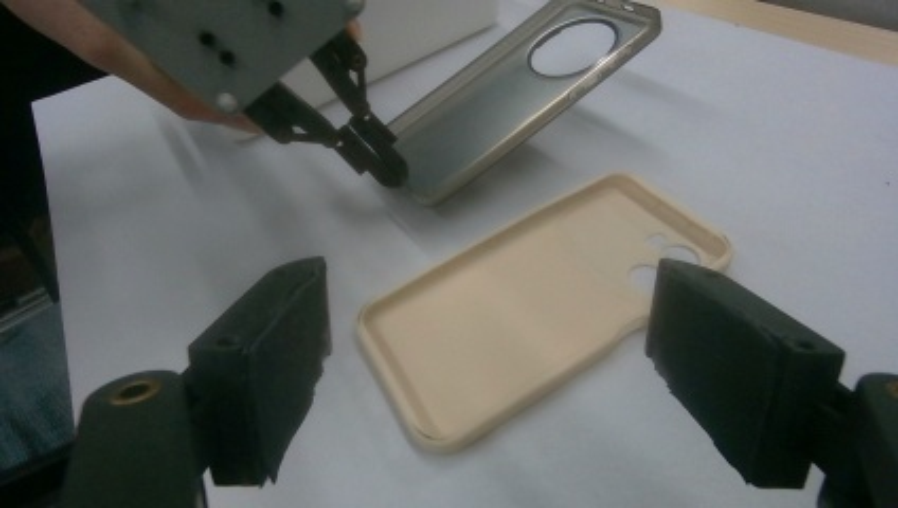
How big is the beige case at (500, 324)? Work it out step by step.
True span ≈ 17.1 cm
Endpoints: (385, 395), (683, 212)
Apparent span = √((683 - 385)² + (395 - 212)²) = 350 px
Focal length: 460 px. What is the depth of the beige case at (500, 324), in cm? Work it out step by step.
Depth = focal length · true span / apparent span = 460 · 17.1 / 350 = 22.5 cm
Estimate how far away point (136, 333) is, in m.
0.24
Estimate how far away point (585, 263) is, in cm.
22.8
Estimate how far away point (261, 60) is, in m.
0.14
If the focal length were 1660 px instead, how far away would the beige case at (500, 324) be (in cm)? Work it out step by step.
Depth = focal length · true span / apparent span = 1660 · 17.1 / 350 = 81.1 cm
